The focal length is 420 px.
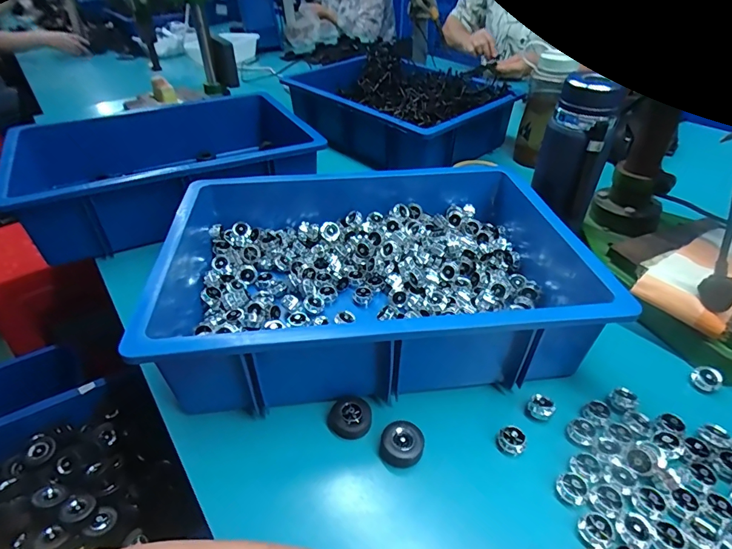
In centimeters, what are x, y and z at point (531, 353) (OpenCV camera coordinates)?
(15.5, 7.4, 39.8)

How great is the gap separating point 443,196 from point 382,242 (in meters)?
0.151

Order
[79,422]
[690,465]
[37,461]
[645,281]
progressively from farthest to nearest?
[79,422], [37,461], [645,281], [690,465]

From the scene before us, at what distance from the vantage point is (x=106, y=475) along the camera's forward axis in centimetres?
57.1

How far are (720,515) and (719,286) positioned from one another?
23.7 cm

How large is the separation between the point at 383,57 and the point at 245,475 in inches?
41.76

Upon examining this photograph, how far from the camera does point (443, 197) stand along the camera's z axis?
65.4 cm

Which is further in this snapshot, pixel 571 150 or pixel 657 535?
pixel 571 150

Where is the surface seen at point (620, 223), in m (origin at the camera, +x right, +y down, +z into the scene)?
(0.376, -0.076, 0.628)

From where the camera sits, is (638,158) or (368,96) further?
(368,96)

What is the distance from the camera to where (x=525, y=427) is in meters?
0.413

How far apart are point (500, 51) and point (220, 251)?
147.9cm

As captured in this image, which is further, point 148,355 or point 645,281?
point 645,281

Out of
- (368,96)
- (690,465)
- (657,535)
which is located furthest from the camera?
(368,96)

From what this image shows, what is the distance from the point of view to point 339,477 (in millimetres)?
376

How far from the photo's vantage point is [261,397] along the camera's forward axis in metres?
0.402

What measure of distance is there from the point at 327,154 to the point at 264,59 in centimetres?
162.4

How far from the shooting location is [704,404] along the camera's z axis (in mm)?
441

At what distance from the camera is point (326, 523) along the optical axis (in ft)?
1.144

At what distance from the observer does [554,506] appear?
351 millimetres

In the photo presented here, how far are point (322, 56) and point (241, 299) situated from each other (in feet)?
5.145

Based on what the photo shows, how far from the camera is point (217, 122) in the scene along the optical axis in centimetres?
111.1

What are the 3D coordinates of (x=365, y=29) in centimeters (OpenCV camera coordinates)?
(-0.5, -139.8, 241.9)
